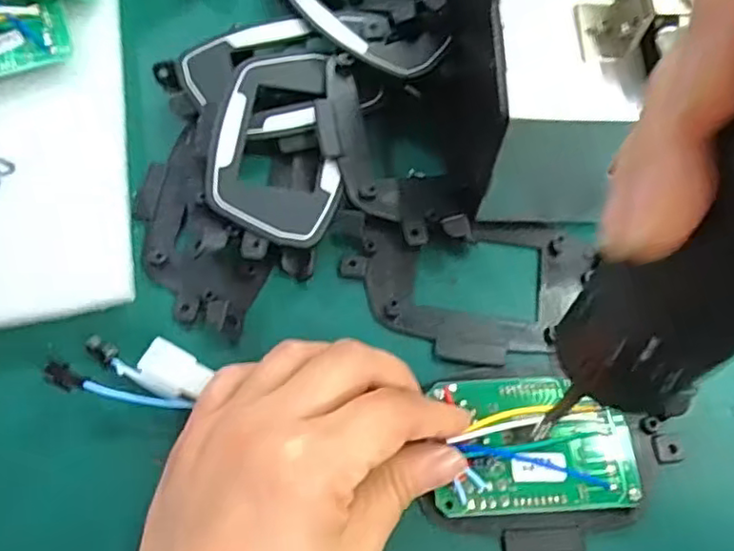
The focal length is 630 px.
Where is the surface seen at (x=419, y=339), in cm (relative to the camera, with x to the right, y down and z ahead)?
(2.2, 2.7, 26.3)

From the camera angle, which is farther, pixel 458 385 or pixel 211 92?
pixel 211 92

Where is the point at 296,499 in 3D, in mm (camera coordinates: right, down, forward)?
(-20, 63, 176)

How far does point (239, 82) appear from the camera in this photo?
0.969ft

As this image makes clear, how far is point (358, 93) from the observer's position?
29.6 centimetres

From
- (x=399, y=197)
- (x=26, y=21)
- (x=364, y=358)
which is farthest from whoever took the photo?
(x=26, y=21)

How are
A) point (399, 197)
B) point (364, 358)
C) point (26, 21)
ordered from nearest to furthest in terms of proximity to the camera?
point (364, 358) → point (399, 197) → point (26, 21)

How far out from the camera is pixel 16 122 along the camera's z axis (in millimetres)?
294

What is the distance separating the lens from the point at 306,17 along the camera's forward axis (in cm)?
30.9

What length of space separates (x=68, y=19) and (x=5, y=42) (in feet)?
0.10

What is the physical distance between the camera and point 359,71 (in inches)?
11.73

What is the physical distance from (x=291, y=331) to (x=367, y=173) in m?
0.08

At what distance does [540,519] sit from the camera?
9.19 inches

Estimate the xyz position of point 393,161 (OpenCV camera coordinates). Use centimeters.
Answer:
(1.3, -5.4, 29.9)

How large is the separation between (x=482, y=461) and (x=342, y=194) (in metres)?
0.12

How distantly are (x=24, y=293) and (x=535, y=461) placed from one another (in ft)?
0.73

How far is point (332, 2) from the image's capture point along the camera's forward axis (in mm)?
322

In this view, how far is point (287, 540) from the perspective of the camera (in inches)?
6.95

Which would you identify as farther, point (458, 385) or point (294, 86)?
point (294, 86)

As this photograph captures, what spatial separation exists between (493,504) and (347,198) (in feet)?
0.45

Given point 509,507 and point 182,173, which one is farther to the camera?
point 182,173

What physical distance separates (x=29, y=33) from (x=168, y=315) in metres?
0.16

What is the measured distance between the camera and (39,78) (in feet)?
1.00
